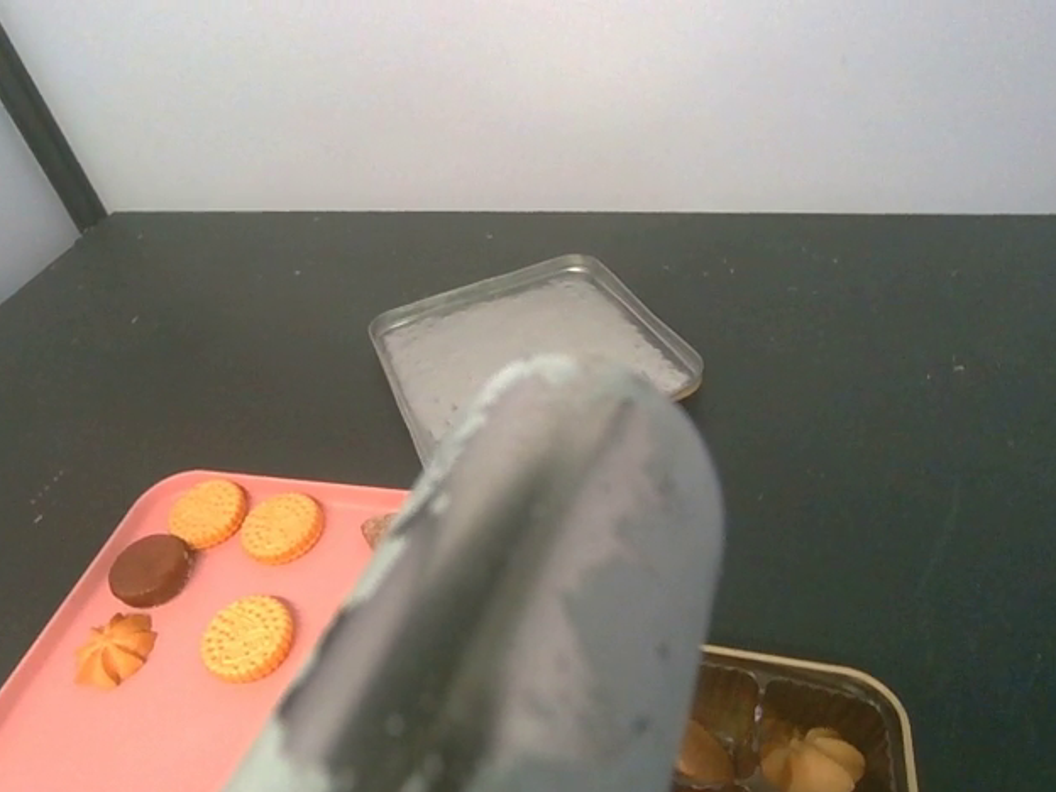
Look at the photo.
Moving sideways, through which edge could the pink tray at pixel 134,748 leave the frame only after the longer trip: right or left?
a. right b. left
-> a
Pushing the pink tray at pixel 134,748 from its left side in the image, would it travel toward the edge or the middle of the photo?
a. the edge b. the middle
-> b
